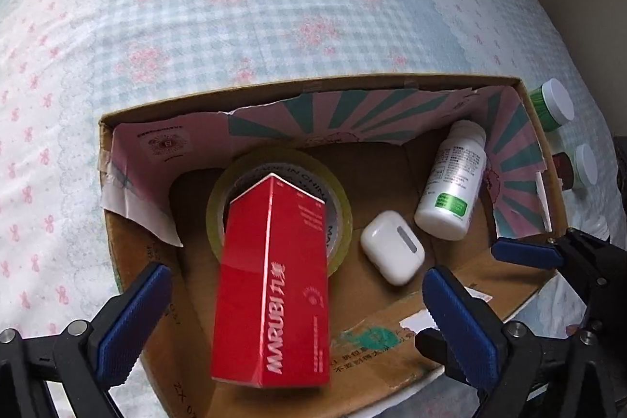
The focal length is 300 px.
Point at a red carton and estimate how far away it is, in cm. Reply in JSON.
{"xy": [270, 335], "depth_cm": 11.3}
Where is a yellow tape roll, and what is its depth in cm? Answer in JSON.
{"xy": [297, 168], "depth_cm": 19.8}
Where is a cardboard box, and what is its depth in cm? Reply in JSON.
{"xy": [374, 357], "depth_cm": 15.3}
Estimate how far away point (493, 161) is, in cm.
25.1
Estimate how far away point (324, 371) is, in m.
0.12
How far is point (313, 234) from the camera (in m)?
0.16
